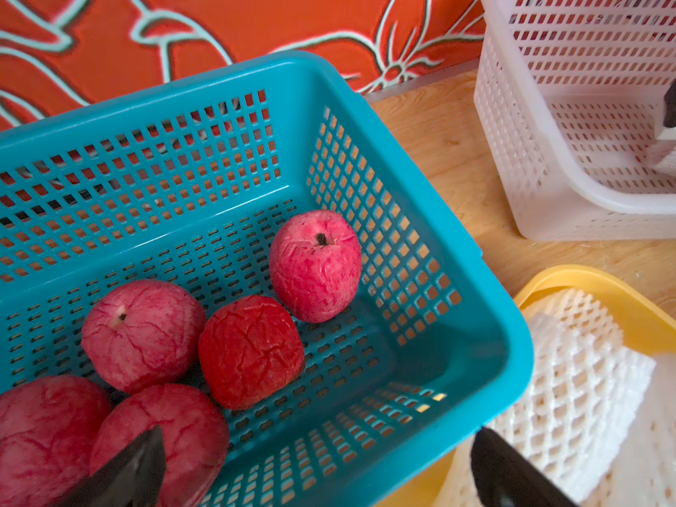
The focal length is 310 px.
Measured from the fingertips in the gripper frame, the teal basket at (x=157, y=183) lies 13.0 centimeters to the left, 3.2 centimeters up and 19.0 centimeters forward.
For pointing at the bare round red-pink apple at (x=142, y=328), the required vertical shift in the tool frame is down.
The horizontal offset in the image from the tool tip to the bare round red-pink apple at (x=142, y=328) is 10.6 centimeters to the left.
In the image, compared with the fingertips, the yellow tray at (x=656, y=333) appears higher.
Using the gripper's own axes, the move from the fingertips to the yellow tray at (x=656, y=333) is 22.5 centimeters to the right, 4.2 centimeters down and 10.3 centimeters forward.
